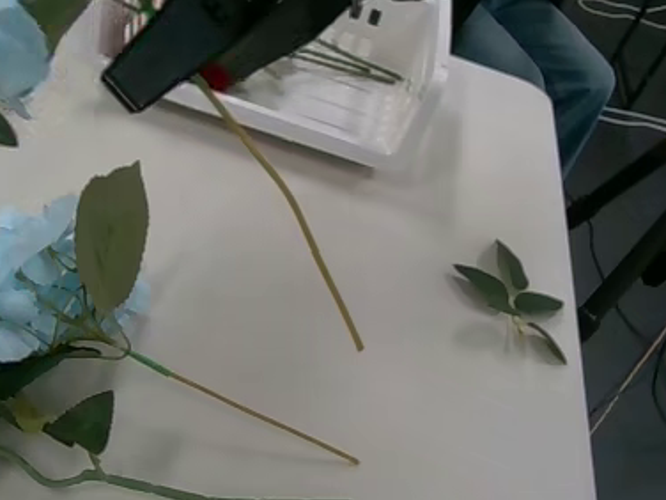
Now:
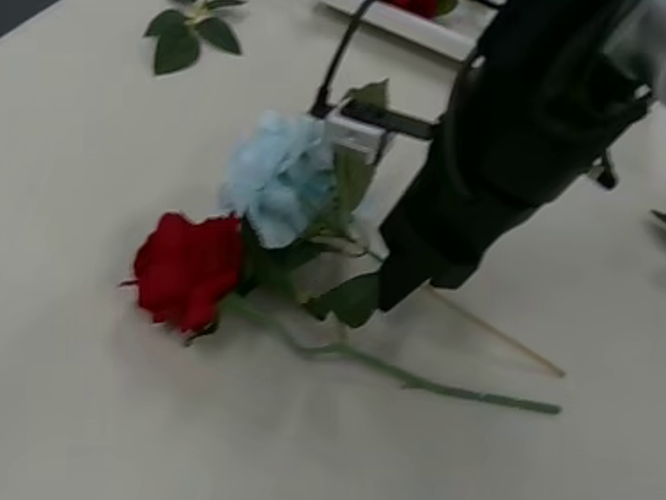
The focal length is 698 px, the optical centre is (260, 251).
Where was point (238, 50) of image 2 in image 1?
[14, 143]
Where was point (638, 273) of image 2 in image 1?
[441, 335]
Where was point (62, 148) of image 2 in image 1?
out of view
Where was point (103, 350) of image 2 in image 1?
out of view
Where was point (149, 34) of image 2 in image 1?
out of view
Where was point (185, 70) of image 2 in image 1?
out of view
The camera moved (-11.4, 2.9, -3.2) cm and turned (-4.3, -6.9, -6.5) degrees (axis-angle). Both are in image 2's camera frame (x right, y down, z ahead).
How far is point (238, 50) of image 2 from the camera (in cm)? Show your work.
In image 1: (14, 143)
Lens distortion: small
With the camera's turn undone = (14, 143) rotated by (4.3, 6.9, 6.5) degrees = (118, 71)
Disparity in x = 118 - 238 = -120 px
Pixels from centre = 118 - 260 = -142 px
Depth = (focal length * move right - pixels from centre * move ahead) / disparity = (698 * (-11.4) - (-142) * (-3.2)) / (-120) = (-7957.2 - 454.4) / (-120) = -8411.6 / (-120) = 70.1 cm
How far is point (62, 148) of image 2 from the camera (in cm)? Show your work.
In image 1: out of view, so can't triangulate
Estimated depth ~ 55.2 cm
